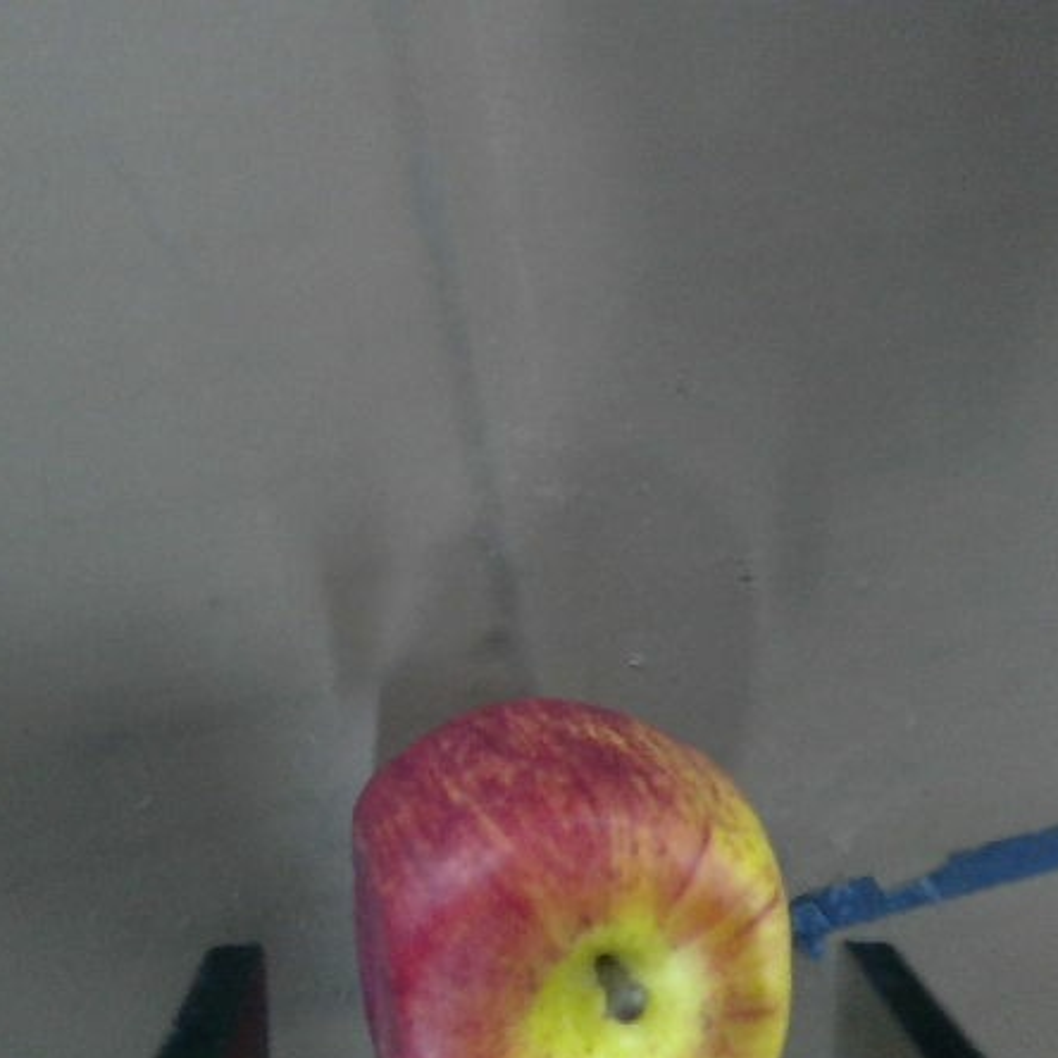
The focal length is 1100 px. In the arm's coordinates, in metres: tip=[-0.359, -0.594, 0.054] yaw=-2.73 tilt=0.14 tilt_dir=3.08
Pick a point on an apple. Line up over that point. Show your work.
Apple: at (575, 918)
Spot straight below the gripper: (558, 972)
Error right in the image ≈ 0.001 m
Error up in the image ≈ 0.014 m
Image right, in the arm's axes = (cos(yaw), sin(yaw)) = (cos(-2.73), sin(-2.73)) = (-0.916, -0.400)
Image up, in the arm's axes = (-sin(yaw), cos(yaw)) = (0.400, -0.916)
Move = error right · image right + error up · image up = 0.001 · (-0.916, -0.400) + 0.014 · (0.400, -0.916) = (0.005, -0.013) m
New position = tip + move = (-0.359, -0.594) + (0.005, -0.013) = (-0.354, -0.607) m
Length of the move = √(0.005² + (-0.013)²) = 0.014 m
Lined up before moving (within 0.02 m)? 0.014 < 0.02, so yes
